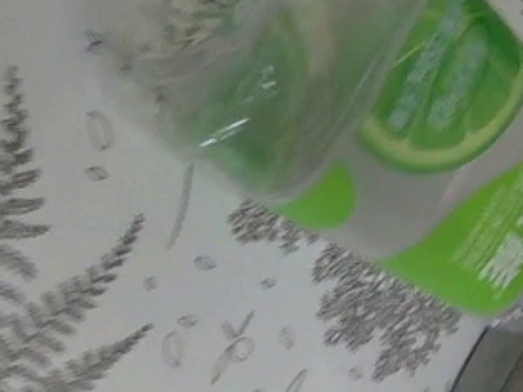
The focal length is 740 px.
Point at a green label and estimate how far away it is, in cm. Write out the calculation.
Pixel: (457, 78)
Edge pixels: (414, 172), (493, 11)
Size in the image = sqrt((493 - 414)^2 + (172 - 11)^2) = 179 px
Actual size: about 3.3 cm
Depth = focal length * actual size / size in the image = 740 * 3.3 / 179 = 13.6 cm
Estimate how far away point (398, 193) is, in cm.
13.5
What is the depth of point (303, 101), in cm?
12.0
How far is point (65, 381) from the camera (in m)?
0.17
